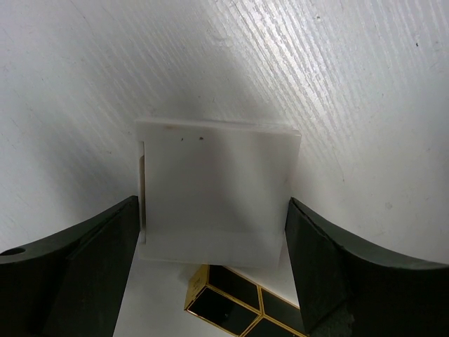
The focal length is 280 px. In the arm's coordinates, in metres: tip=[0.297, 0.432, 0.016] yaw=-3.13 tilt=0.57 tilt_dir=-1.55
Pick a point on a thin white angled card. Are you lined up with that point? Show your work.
Thin white angled card: pixel (217, 186)
Where the gripper would land: (213, 203)
Error right in the image: about 0.003 m
Error up in the image: about 0.015 m
Image right, in the arm's axes = (cos(yaw), sin(yaw)) = (cos(-3.13), sin(-3.13)) = (-1.000, -0.012)
Image up, in the arm's axes = (-sin(yaw), cos(yaw)) = (0.012, -1.000)
Move = error right * image right + error up * image up = 0.003 * (-1.000, -0.012) + 0.015 * (0.012, -1.000) = (-0.003, -0.015) m
Goal = tip + move = (0.297, 0.432) + (-0.003, -0.015) = (0.294, 0.417) m
Distance to move = sqrt((-0.003)^2 + (-0.015)^2) = 0.015 m
Lined up (within 0.02 m)? 0.015 < 0.02, so yes
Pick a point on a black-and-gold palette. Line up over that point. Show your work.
Black-and-gold palette: pixel (238, 312)
Where the gripper would land: (213, 203)
Error right in the image: about 0.015 m
Error up in the image: about -0.056 m
Image right, in the arm's axes = (cos(yaw), sin(yaw)) = (cos(-3.13), sin(-3.13)) = (-1.000, -0.012)
Image up, in the arm's axes = (-sin(yaw), cos(yaw)) = (0.012, -1.000)
Move = error right * image right + error up * image up = 0.015 * (-1.000, -0.012) + (-0.056) * (0.012, -1.000) = (-0.016, 0.056) m
Goal = tip + move = (0.297, 0.432) + (-0.016, 0.056) = (0.281, 0.488) m
Distance to move = sqrt((-0.016)^2 + 0.056^2) = 0.058 m
Lined up before the move (within 0.02 m)? 0.058 >= 0.02, so no
